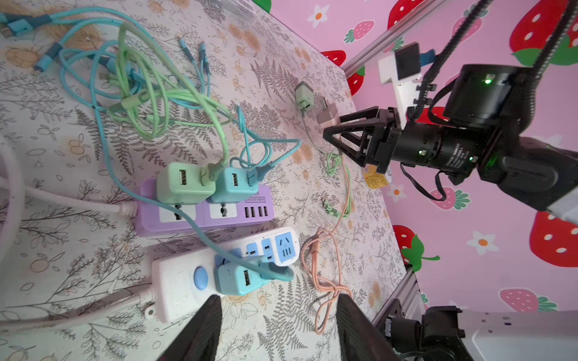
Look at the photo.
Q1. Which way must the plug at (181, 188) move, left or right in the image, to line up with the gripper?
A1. Right

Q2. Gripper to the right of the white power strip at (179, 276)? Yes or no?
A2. Yes

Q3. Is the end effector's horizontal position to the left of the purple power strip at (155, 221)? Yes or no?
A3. No

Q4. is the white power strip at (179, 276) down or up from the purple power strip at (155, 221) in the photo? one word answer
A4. Down

